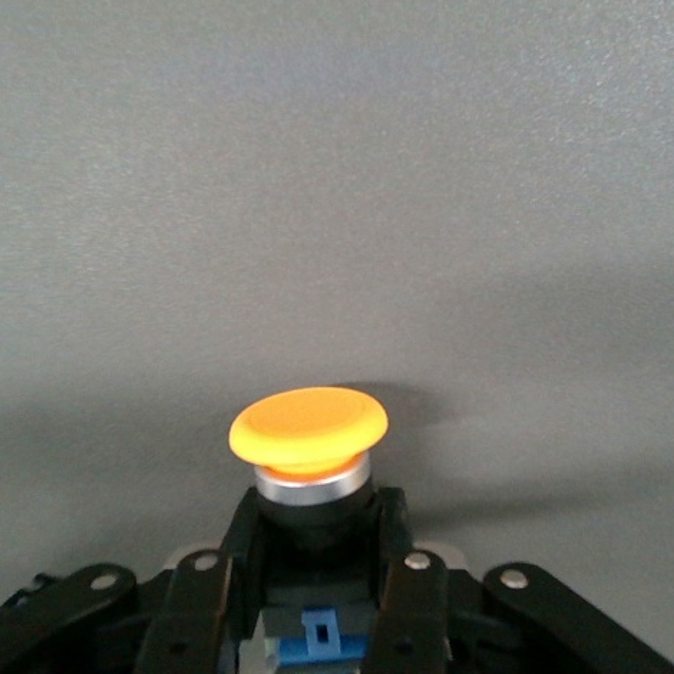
the yellow button measured width (mm): 39
distance from camera to the yellow button (mm): 135
